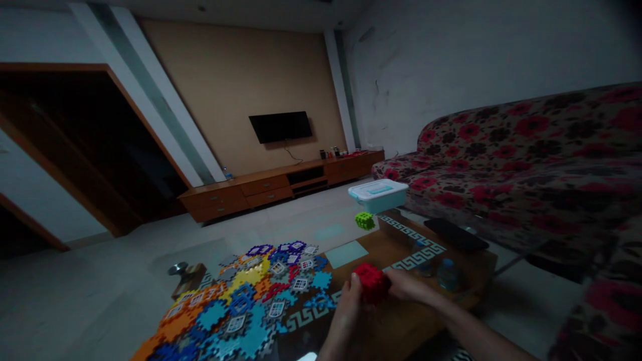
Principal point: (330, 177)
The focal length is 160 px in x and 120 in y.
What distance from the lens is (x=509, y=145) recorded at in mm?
1079

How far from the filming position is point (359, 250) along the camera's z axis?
1.683ft

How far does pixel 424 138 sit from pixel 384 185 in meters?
1.187

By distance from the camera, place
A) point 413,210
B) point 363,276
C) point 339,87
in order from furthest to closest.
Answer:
1. point 339,87
2. point 413,210
3. point 363,276

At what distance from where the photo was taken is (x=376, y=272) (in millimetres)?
345

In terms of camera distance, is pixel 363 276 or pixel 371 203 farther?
pixel 371 203

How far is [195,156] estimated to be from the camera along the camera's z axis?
1811 mm

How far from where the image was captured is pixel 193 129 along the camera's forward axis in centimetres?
167.9

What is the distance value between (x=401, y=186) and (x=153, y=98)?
2254mm

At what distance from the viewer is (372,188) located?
0.762 meters

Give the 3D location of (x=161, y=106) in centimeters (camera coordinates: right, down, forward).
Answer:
(-154.9, -86.7, 145.9)

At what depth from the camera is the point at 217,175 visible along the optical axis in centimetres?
202.8

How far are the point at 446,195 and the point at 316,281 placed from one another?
36.76 inches

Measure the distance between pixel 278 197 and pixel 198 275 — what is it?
4.537ft

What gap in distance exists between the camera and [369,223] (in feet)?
1.999

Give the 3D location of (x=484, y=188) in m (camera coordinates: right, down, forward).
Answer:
(0.840, 0.080, 0.858)

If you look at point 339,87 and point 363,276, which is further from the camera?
point 339,87

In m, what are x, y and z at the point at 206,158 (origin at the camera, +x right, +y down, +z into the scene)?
(-1.426, -0.295, 1.841)

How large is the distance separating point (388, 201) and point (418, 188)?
1.635 ft

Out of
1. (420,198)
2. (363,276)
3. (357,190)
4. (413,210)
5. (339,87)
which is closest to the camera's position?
(363,276)

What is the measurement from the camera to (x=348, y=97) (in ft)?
7.594

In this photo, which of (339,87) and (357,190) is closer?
(357,190)

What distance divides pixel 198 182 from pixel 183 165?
0.308 meters
